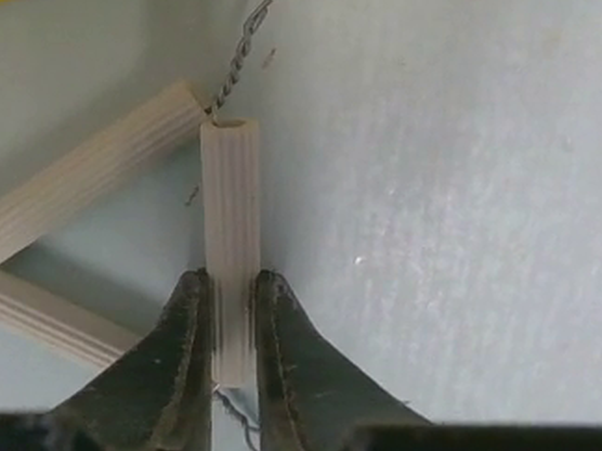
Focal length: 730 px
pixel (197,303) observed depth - 12.2 cm.
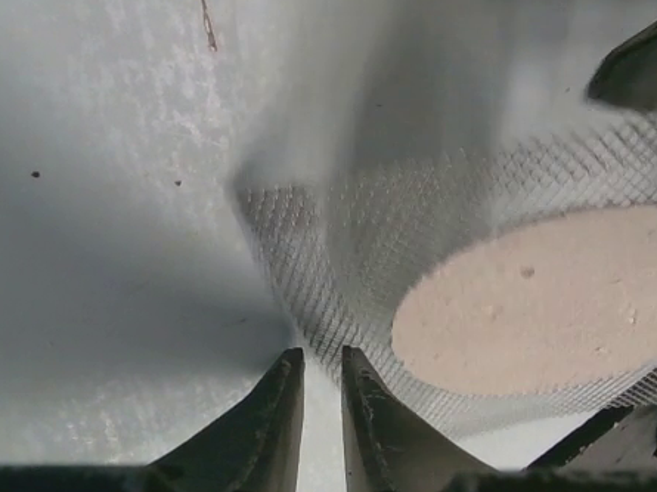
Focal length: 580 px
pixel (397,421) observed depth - 8.9 cm.
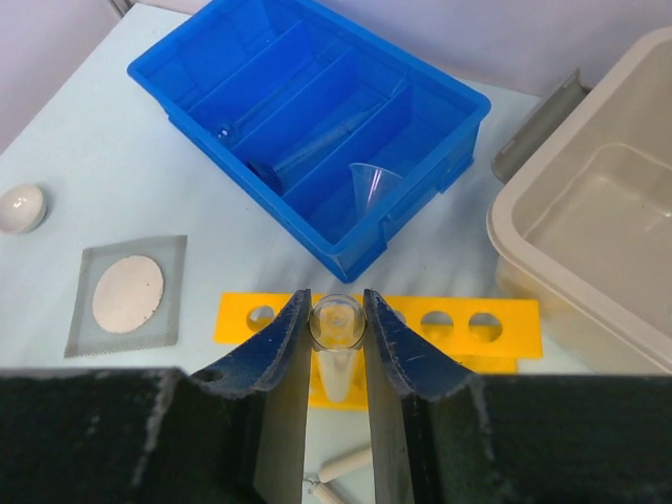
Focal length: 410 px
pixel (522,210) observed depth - 27.1 cm.
